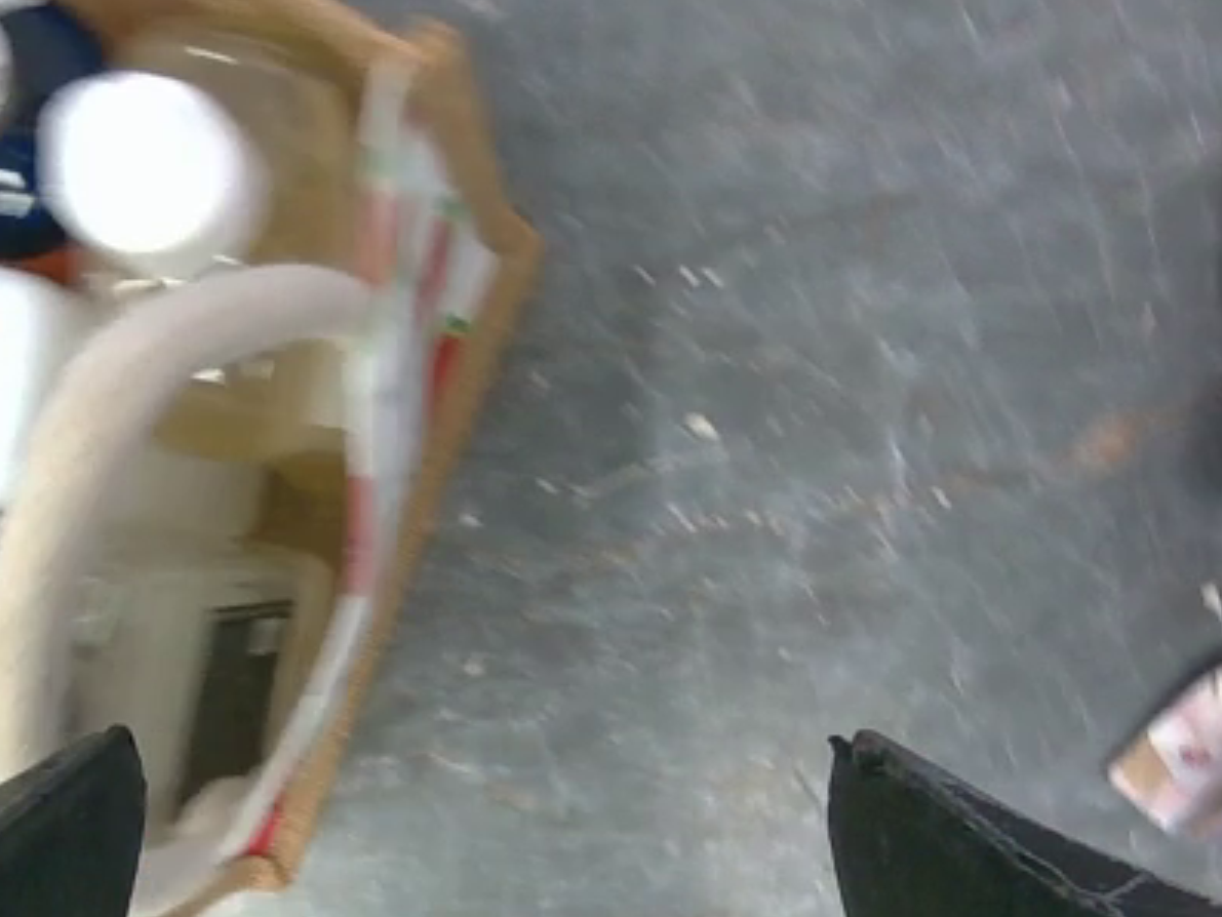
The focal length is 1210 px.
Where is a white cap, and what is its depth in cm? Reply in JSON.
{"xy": [158, 180], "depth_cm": 19.7}
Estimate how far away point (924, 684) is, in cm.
36.7
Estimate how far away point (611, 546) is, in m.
0.375
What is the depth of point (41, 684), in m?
0.159
